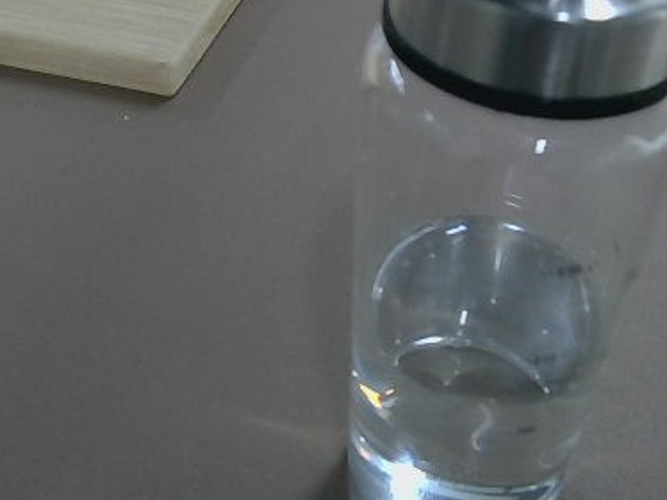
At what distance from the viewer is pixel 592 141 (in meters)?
0.122

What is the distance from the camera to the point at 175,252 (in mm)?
298

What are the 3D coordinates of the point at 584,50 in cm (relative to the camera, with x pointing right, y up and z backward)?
(3.5, 2.8, -11.2)

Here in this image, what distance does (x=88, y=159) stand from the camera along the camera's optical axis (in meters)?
0.331

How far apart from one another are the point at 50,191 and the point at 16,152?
28mm

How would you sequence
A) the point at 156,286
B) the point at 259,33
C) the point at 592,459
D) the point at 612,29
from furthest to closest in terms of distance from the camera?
the point at 259,33
the point at 156,286
the point at 592,459
the point at 612,29

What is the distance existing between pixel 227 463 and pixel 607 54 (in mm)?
171

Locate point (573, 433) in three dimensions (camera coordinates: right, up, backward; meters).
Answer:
(0.056, -0.043, -0.192)

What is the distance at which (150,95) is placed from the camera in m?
0.362

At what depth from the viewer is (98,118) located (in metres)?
0.349

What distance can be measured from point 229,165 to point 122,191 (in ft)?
0.136

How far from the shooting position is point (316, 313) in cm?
28.0

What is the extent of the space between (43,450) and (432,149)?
166 millimetres

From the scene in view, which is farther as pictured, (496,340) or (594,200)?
(496,340)

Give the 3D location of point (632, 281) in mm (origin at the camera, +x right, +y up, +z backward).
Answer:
(106, -11, -287)

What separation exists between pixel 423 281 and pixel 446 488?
6.2 centimetres

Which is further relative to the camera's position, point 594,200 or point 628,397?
point 628,397

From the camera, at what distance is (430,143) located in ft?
0.430

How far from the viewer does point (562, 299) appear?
0.148 meters

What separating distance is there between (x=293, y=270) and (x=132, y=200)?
0.228 ft

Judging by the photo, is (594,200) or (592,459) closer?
(594,200)

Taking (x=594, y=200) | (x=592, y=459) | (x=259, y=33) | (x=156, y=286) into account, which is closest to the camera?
(x=594, y=200)

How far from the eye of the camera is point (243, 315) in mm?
280
